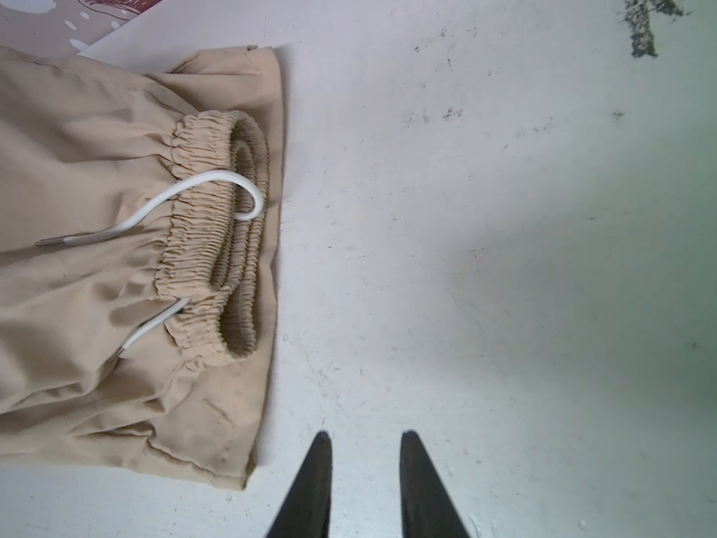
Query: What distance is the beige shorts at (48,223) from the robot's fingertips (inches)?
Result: around 10.4 inches
